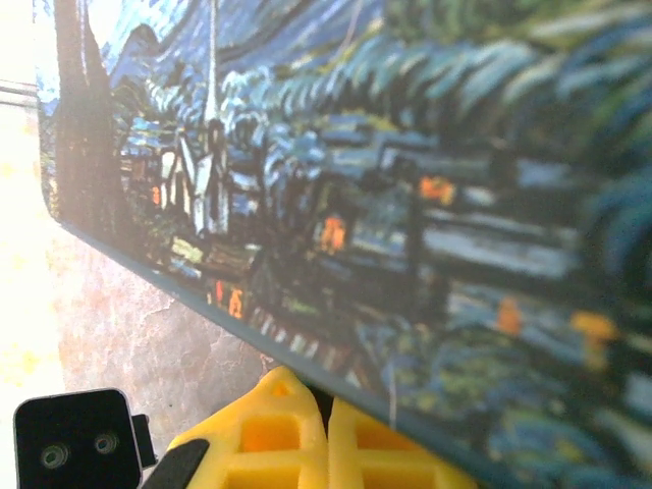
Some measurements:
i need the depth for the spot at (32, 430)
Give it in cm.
roughly 14.3 centimetres
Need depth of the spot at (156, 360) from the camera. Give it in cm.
roughly 26.3 centimetres
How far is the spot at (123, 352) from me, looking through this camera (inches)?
roughly 12.2 inches
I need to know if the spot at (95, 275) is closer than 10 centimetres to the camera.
no
